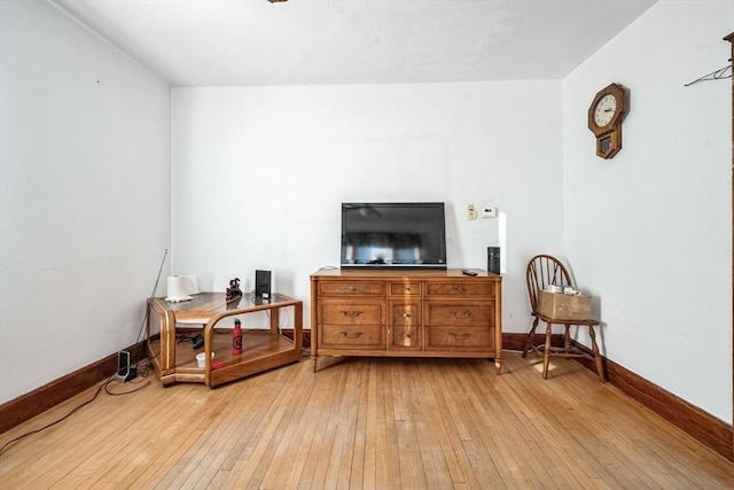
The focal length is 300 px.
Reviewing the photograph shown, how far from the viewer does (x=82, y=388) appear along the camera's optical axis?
210 centimetres

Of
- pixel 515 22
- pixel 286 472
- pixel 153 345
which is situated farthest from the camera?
pixel 153 345

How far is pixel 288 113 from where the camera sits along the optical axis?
9.68 feet

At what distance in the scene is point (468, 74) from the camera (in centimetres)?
272

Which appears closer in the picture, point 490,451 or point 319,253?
point 490,451

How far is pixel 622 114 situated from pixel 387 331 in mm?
2301

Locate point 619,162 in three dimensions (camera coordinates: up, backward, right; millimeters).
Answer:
(603, -2197, 1847)

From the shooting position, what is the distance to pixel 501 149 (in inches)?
112

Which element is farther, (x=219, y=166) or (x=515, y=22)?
(x=219, y=166)

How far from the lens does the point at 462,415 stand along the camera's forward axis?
184 cm

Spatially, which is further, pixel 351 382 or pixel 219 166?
pixel 219 166

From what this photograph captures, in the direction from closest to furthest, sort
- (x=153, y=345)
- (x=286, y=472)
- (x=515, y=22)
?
(x=286, y=472) → (x=515, y=22) → (x=153, y=345)

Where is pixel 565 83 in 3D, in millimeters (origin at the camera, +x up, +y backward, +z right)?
(1507, -2803, 1854)

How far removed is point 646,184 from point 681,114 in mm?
430

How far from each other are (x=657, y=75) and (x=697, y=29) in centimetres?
26

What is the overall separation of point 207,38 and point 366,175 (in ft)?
5.28

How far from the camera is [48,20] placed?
6.23 feet

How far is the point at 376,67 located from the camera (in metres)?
2.60

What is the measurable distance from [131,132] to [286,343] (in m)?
2.23

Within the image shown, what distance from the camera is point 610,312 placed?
7.43ft

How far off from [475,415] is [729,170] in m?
1.87

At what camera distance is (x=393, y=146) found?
291 centimetres

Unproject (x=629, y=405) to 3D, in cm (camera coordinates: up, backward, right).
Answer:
(-103, -194, 169)
